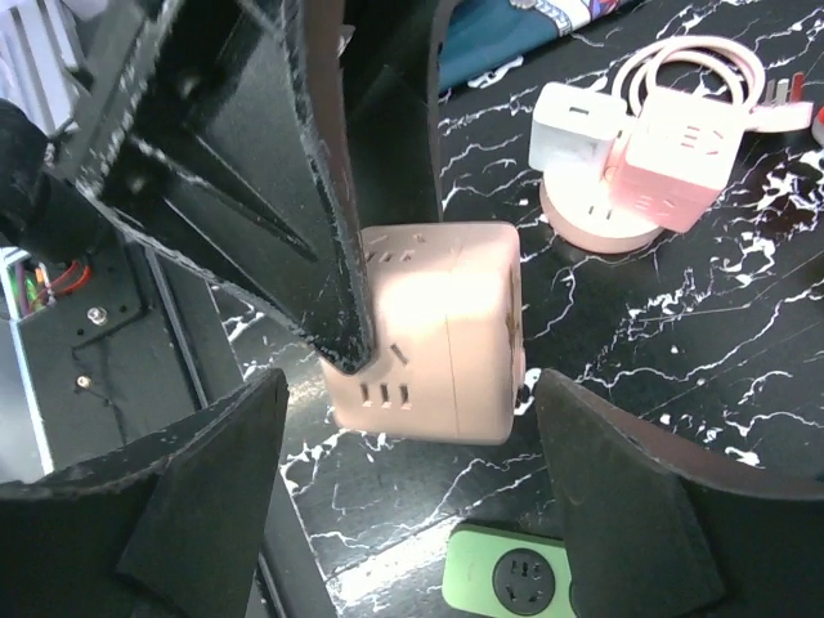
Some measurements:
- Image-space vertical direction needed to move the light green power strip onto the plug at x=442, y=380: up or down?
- Up.
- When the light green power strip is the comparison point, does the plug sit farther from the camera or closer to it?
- Closer.
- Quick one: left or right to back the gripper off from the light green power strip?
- Left.
